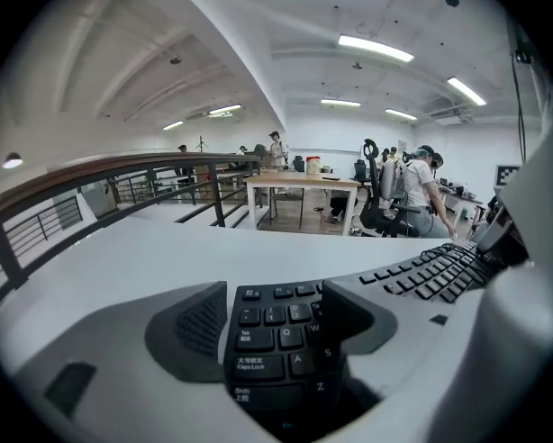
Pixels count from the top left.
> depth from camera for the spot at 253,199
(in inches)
48.3 inches
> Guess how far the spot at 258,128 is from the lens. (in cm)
470.8 centimeters
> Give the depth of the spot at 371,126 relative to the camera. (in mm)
3965 millimeters
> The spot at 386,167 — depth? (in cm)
98.0 centimeters
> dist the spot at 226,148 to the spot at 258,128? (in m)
1.565 meters
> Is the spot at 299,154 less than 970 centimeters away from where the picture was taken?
yes
